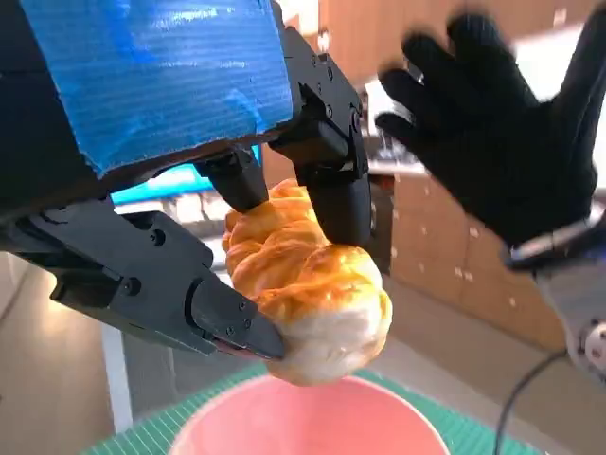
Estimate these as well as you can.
Give me the depth of the spot at (282,395).
approx. 341 mm
distance camera the spot at (239,414)
approx. 320 mm
How far would I have to move to get from the spot at (156,417) to the spot at (195,428) in a straight line?
approx. 170 mm
What depth would a depth sensor at the camera report for the spot at (195,428)?
approx. 287 mm
